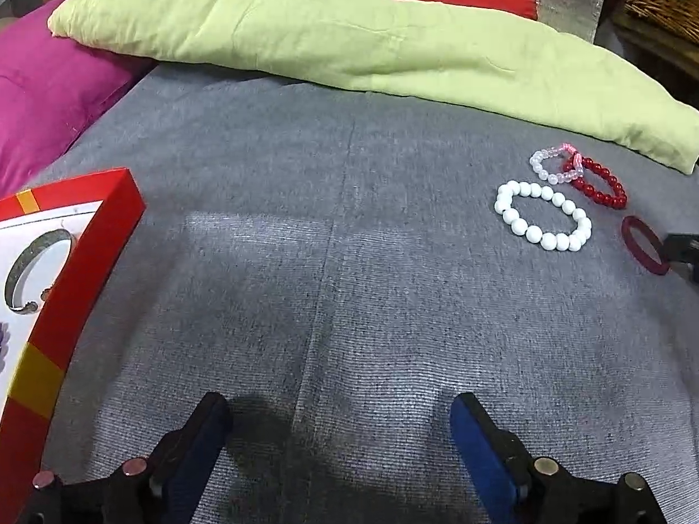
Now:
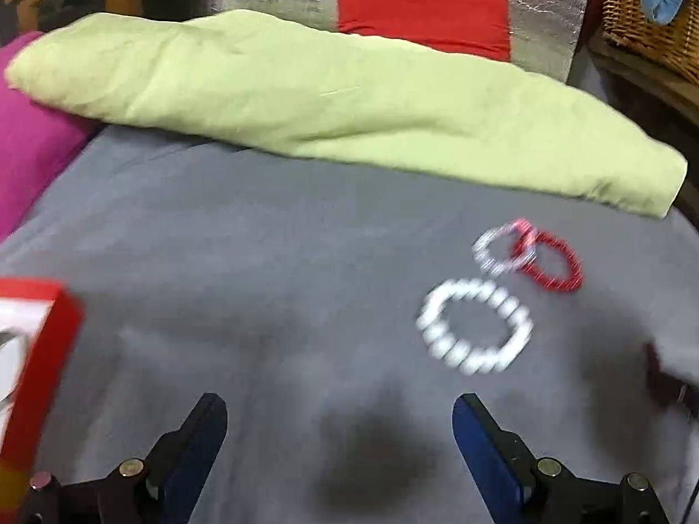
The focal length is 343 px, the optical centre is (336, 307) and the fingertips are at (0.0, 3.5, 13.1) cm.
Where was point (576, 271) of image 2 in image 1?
[619, 193]
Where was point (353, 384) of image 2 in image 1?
[443, 254]
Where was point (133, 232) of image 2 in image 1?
[193, 145]
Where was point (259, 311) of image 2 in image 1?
[340, 197]
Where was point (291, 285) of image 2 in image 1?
[368, 178]
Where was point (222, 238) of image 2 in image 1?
[291, 146]
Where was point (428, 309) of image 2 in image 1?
[502, 198]
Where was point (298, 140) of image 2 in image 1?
[352, 73]
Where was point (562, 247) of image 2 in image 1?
[605, 172]
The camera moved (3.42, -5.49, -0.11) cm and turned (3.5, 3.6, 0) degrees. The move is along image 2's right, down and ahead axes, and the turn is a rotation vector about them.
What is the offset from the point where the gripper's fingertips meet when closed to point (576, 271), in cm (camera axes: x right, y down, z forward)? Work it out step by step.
Same point in image 1: (619, 193)
Lens distortion: too large to triangulate
Depth ≈ 22.0 cm
Right of the camera ≈ 18.8 cm
Down from the camera ≈ -2.8 cm
Offset = (right, down, depth) - fingertips = (18.8, -2.8, 22.0) - (0.0, 3.5, 13.1) = (18.8, -6.3, 8.9) cm
Between the fingers? no
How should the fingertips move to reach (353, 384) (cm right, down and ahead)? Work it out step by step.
Same point in image 1: (443, 254)
Lens distortion: small
Without the rotation = (443, 254) rotated by (-3.5, -3.6, 0) degrees = (419, 276)
Shift in y = 276 - 384 = -108 px
Pixels from centre = 276 - 307 = -31 px
Depth = (focal length * move down - pixels from centre * move ahead) / shift = (343 * (-5.49) - (-31) * (-0.11)) / (-108) = (-1883.07 - 3.41) / (-108) = -1886.48 / (-108) = 17.5 cm
Right of the camera = (x - centre x) * depth / focal length = (353 - 336) * 17.5 / 343 = 0.9 cm
Down from the camera = (y - centre y) * depth / focal length = (384 - 307) * 17.5 / 343 = 3.9 cm
Offset = (right, down, depth) - fingertips = (0.9, 3.9, 17.5) - (0.0, 3.5, 13.1) = (0.9, 0.4, 4.4) cm
Between the fingers? no
